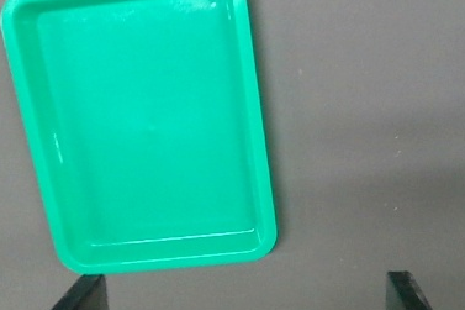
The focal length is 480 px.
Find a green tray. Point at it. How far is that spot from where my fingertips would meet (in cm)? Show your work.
Where the fingertips would meet: pixel (248, 304), depth ≈ 16.4 cm
Green tray: pixel (133, 68), depth ≈ 54.2 cm
Forward = object depth - fingertip depth = 54.2 - 16.4 = 37.8 cm
Right of the fingertips ≈ -15.4 cm
Down from the fingertips ≈ -12.5 cm
Total distance = √(forward² + right² + down²) = √(37.8² + (-15.4)² + (-12.5)²) = 42.7 cm
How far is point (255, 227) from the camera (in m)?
0.58
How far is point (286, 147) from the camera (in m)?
0.56
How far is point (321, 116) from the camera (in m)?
0.55
